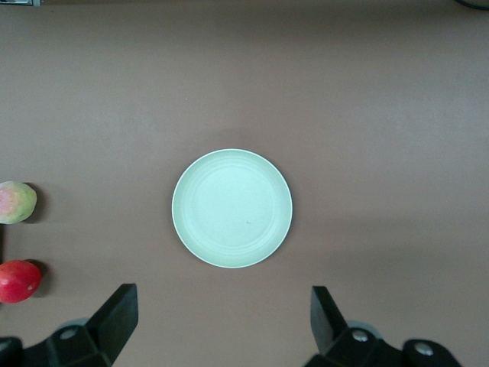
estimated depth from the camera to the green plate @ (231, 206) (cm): 57.3
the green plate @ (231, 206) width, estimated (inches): 8.9
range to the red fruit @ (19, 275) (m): 0.536
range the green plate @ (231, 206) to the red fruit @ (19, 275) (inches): 16.1
